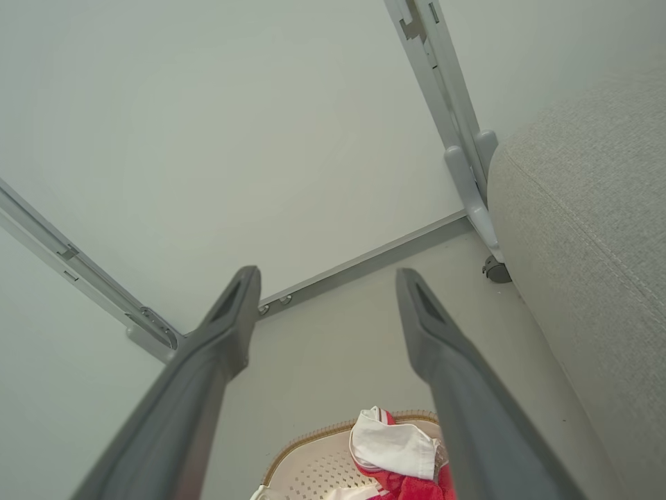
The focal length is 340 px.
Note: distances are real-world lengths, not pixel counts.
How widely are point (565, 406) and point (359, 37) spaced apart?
0.690m

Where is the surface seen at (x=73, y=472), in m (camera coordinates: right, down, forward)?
(-0.542, 0.467, 0.659)

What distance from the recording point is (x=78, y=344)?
2.512 ft

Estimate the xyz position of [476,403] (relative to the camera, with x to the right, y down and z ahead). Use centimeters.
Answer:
(2.8, 3.0, 6.7)

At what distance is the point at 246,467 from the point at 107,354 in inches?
17.81

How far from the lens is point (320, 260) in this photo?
2.978 feet

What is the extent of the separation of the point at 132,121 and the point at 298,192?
0.393 metres

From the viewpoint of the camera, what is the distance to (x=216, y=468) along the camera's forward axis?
0.711m

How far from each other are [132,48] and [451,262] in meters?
0.812

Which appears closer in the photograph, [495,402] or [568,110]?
[495,402]

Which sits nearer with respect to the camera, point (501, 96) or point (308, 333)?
point (501, 96)

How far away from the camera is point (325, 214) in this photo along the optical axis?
830 millimetres

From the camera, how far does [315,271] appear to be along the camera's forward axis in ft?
3.050

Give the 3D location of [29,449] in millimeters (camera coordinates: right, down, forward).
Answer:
(-598, 394, 612)

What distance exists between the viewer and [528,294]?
0.446 meters

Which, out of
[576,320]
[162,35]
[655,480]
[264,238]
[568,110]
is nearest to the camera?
[655,480]

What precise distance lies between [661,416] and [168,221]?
0.903 meters

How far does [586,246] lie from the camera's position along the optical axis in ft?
0.952

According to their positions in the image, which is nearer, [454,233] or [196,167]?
[196,167]

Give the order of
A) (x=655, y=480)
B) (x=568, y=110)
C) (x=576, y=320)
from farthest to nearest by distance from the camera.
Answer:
(x=568, y=110) > (x=576, y=320) > (x=655, y=480)

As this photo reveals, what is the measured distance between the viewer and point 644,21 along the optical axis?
0.599 meters

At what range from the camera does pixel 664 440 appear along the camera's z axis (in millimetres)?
212

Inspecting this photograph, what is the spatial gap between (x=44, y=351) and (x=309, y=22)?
87.5cm
